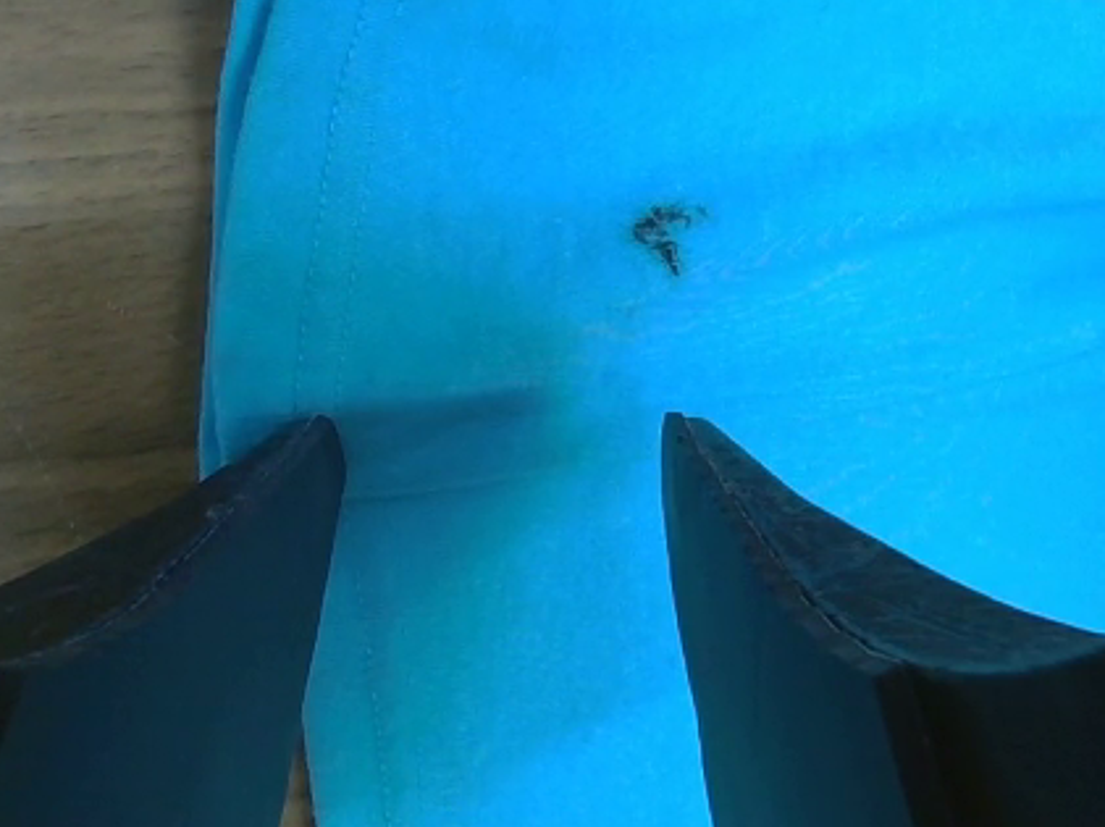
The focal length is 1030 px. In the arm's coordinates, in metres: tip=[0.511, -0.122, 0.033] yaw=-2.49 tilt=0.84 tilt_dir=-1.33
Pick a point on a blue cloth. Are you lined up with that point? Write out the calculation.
Blue cloth: at (998, 248)
Going straight down, the gripper lands at: (470, 418)
Gap right in the picture ≈ 0.105 m
Gap up in the picture ≈ 0.023 m
Picture right, in the arm's axes = (cos(yaw), sin(yaw)) = (cos(-2.49), sin(-2.49)) = (-0.795, -0.606)
Picture up, in the arm's axes = (-sin(yaw), cos(yaw)) = (0.606, -0.795)
Move = gap right × picture right + gap up × picture up = 0.105 × (-0.795, -0.606) + 0.023 × (0.606, -0.795) = (-0.070, -0.082) m
Goal = tip + move = (0.511, -0.122) + (-0.070, -0.082) = (0.441, -0.204) m
Length of the move = √((-0.070)² + (-0.082)²) = 0.108 m
Lined up (within 0.02 m)? 0.108 ≥ 0.02, so no
